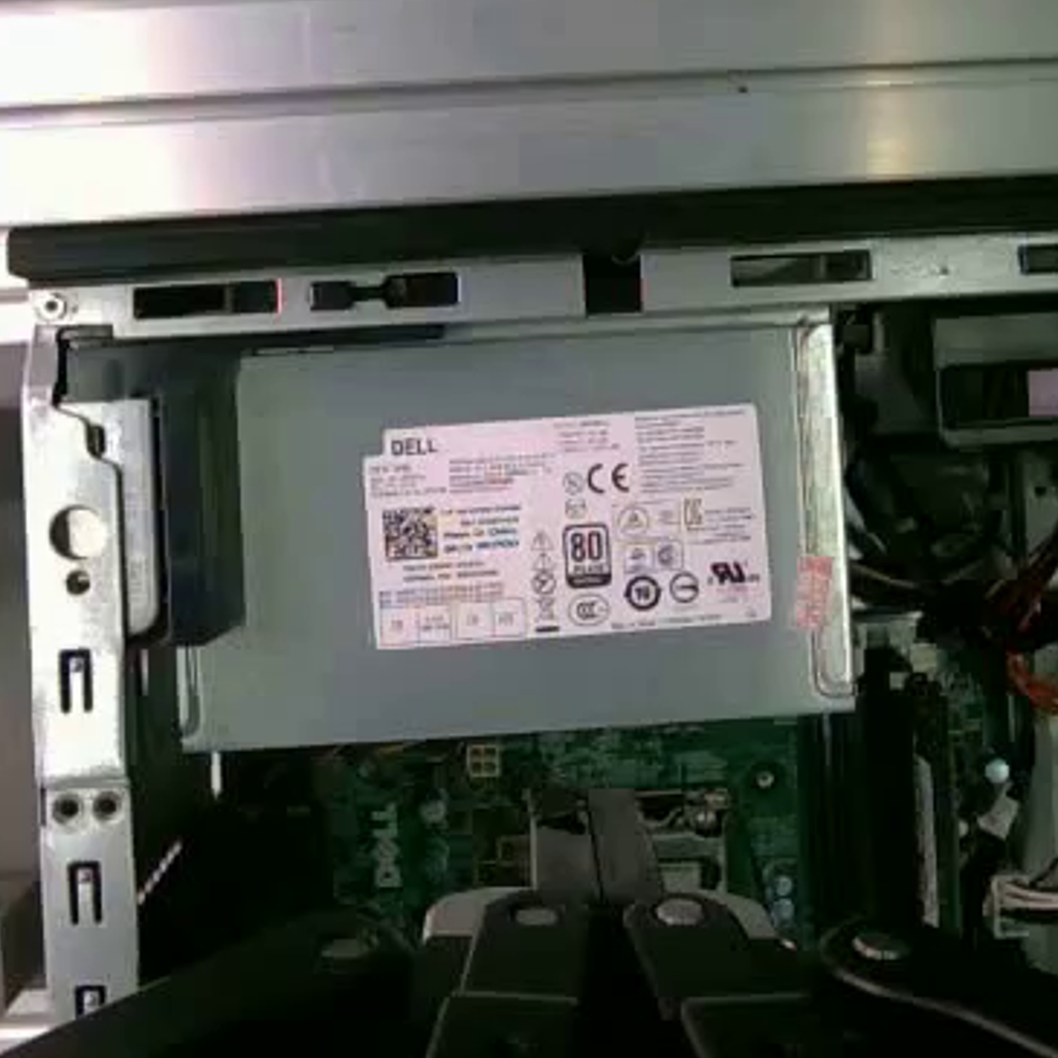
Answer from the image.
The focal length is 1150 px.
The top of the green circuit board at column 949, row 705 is 5 cm above the table.
